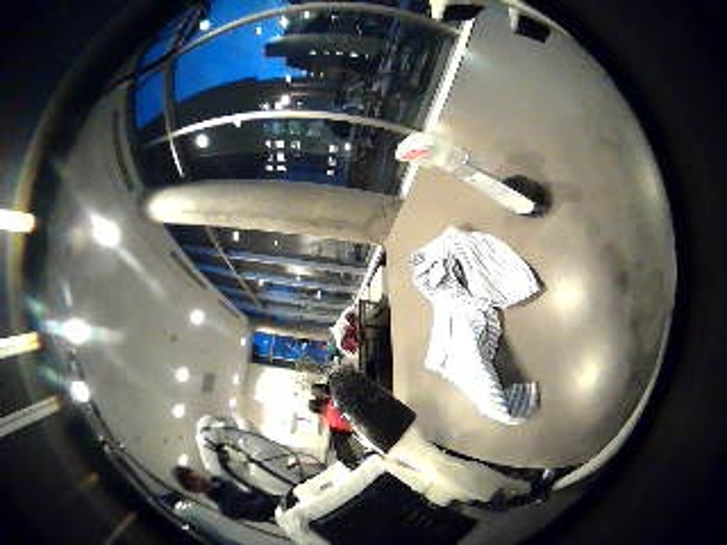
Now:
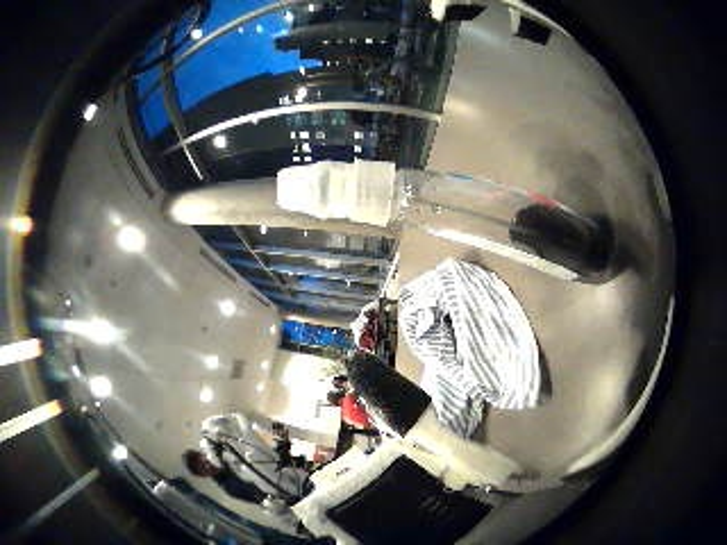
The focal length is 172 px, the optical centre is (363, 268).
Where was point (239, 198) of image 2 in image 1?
[221, 197]
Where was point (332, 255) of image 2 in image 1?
[306, 262]
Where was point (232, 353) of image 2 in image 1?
[203, 365]
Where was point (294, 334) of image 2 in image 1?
[263, 348]
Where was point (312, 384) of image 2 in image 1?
[286, 399]
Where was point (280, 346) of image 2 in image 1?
[251, 359]
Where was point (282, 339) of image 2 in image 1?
[252, 353]
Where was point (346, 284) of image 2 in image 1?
[317, 295]
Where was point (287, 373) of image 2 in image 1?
[259, 388]
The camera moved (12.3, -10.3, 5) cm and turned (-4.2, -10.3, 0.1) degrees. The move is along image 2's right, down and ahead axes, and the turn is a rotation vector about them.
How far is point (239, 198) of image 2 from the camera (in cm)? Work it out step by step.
In image 1: (221, 197)
Lens distortion: too large to triangulate
Estimated depth ≈ 159.5 cm
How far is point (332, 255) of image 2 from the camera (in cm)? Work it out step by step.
In image 1: (306, 262)
Lens distortion: small
Without the rotation = (306, 262) rotated by (4.2, 10.3, -0.1) degrees = (339, 250)
Parallax in x = 339 - 332 = 7 px, too small to triangulate
Estimated depth ≈ 367.3 cm
